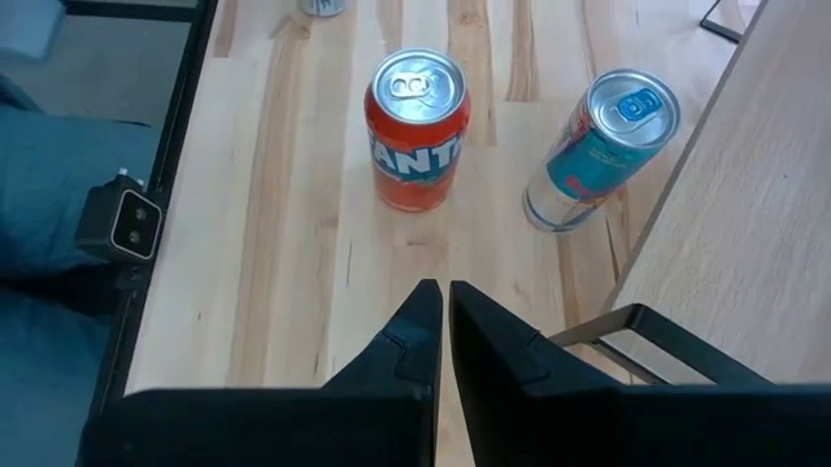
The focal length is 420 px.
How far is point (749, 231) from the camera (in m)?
0.19
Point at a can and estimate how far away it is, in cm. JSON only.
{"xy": [417, 99], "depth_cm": 24.3}
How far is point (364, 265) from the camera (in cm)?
33.3
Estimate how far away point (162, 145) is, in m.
0.36
